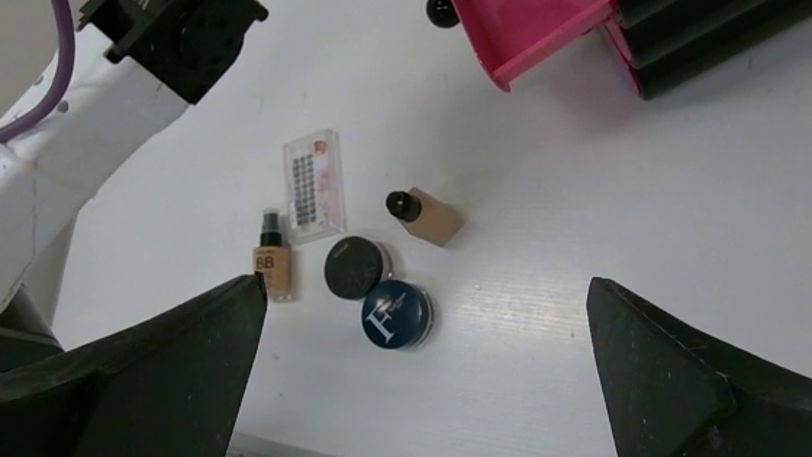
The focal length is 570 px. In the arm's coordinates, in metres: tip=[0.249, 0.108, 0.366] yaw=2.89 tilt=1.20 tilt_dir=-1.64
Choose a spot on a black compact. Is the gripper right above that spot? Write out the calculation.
Black compact: pixel (355, 261)
Going straight down, the gripper lands at: (630, 353)
Error right in the image: about -0.243 m
Error up in the image: about 0.089 m
Image right, in the arm's axes = (cos(yaw), sin(yaw)) = (cos(2.89), sin(2.89)) = (-0.969, 0.249)
Image up, in the arm's axes = (-sin(yaw), cos(yaw)) = (-0.249, -0.969)
Move = error right * image right + error up * image up = -0.243 * (-0.969, 0.249) + 0.089 * (-0.249, -0.969) = (0.213, -0.147) m
Target = tip + move = (0.249, 0.108) + (0.213, -0.147) = (0.462, -0.039) m
Distance to move = sqrt(0.213^2 + (-0.147)^2) = 0.259 m
Lined up (within 0.02 m)? 0.259 >= 0.02, so no
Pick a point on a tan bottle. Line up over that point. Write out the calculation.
Tan bottle: pixel (424, 215)
Going straight down, the gripper lands at: (630, 353)
Error right in the image: about -0.149 m
Error up in the image: about 0.114 m
Image right, in the arm's axes = (cos(yaw), sin(yaw)) = (cos(2.89), sin(2.89)) = (-0.969, 0.249)
Image up, in the arm's axes = (-sin(yaw), cos(yaw)) = (-0.249, -0.969)
Move = error right * image right + error up * image up = -0.149 * (-0.969, 0.249) + 0.114 * (-0.249, -0.969) = (0.116, -0.148) m
Target = tip + move = (0.249, 0.108) + (0.116, -0.148) = (0.365, -0.040) m
Distance to move = sqrt(0.116^2 + (-0.148)^2) = 0.188 m
Lined up before moving (within 0.02 m)? 0.188 >= 0.02, so no
